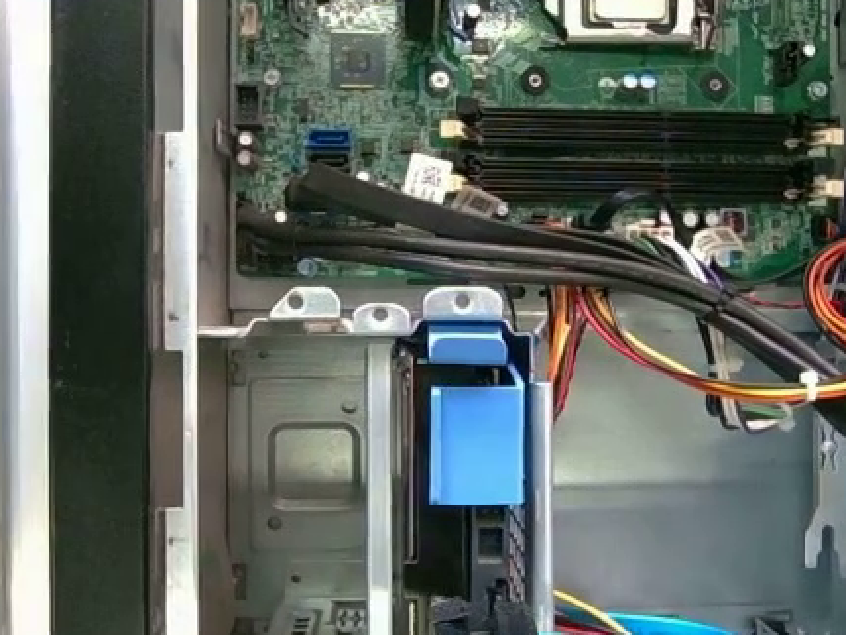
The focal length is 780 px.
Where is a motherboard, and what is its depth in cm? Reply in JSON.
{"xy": [520, 32], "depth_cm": 31.4}
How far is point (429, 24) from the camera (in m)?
0.271
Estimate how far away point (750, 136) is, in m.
0.313
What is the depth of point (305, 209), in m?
0.290
